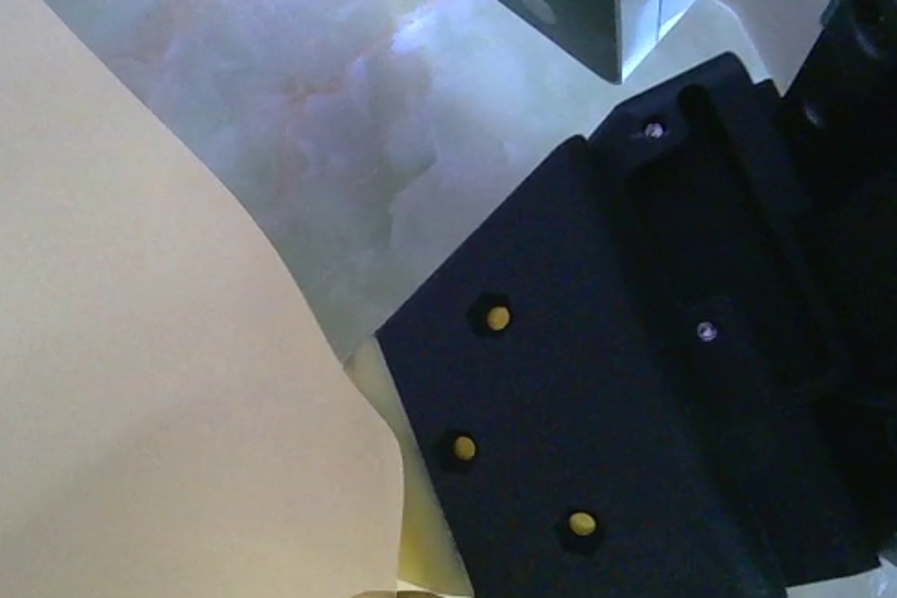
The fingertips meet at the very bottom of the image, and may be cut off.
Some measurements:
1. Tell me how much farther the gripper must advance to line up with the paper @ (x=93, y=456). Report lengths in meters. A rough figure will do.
0.03 meters.
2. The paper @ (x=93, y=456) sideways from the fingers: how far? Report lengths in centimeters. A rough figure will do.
Left: 5 centimeters.
